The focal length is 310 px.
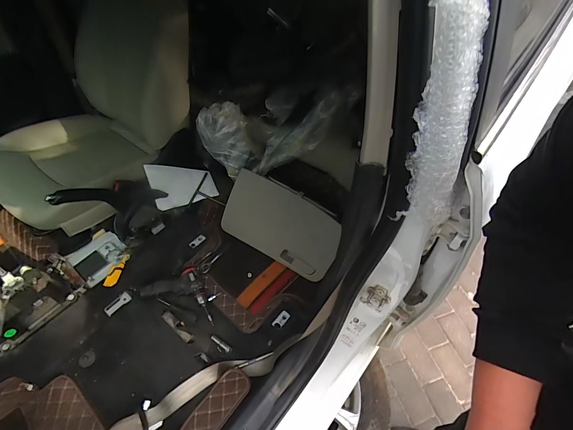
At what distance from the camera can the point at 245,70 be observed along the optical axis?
105.1cm

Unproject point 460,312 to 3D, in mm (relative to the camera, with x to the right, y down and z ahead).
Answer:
(734, 409, 1330)

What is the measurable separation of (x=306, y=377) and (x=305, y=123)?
73.6cm

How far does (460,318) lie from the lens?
4.307 feet

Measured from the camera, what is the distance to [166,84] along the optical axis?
3.362 feet

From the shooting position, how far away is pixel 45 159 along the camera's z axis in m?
1.109

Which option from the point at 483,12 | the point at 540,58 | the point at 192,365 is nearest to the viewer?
the point at 483,12

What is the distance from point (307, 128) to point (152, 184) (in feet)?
1.896

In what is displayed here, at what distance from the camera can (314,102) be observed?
0.987 meters

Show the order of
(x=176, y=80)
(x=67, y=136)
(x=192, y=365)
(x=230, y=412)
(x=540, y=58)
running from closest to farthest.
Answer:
(x=540, y=58), (x=230, y=412), (x=192, y=365), (x=176, y=80), (x=67, y=136)

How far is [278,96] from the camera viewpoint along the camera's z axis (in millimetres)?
1034

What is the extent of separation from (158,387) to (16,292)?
0.451 metres

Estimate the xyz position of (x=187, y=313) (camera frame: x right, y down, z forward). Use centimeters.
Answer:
(-33.1, 33.0, 104.9)

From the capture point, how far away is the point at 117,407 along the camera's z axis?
869mm

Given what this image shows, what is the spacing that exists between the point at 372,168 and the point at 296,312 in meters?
0.712

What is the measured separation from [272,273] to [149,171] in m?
0.563

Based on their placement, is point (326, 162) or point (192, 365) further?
point (326, 162)

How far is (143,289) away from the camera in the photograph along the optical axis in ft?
3.335

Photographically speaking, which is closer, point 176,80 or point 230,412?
point 230,412

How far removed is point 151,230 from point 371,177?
89.4 centimetres

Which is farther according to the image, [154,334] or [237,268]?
[237,268]

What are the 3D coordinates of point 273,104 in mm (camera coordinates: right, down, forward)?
(-41, -355, 1011)

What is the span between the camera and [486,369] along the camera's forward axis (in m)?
0.356
